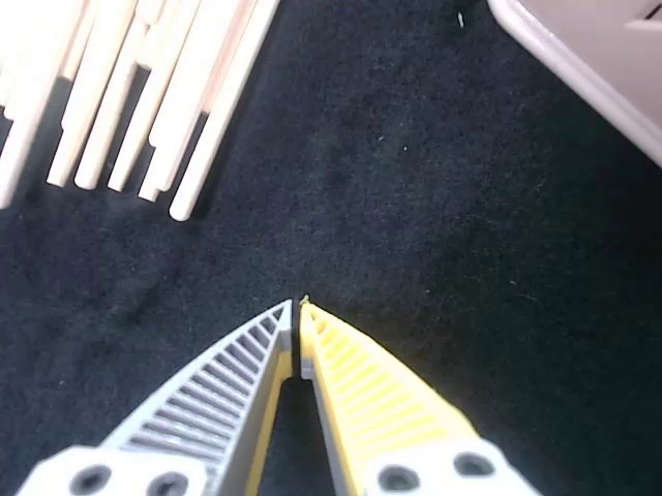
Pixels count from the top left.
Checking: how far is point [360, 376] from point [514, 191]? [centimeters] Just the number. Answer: 8.0
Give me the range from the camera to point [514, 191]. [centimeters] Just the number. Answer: 14.3
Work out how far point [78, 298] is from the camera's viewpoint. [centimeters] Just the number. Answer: 16.6
